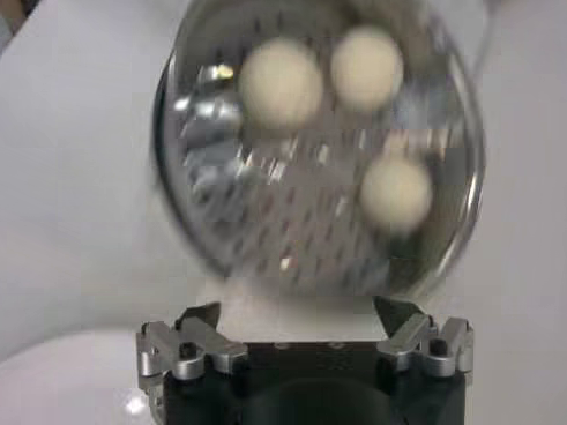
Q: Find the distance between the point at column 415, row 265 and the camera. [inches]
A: 13.7 in.
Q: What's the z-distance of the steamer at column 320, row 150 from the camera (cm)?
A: 37.0 cm.
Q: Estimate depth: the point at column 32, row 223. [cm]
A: 38.8 cm.
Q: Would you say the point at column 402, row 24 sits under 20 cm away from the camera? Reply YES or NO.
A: NO.
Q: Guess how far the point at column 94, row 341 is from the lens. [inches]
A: 14.8 in.
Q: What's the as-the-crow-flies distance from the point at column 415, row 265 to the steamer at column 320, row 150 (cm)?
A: 13.9 cm.
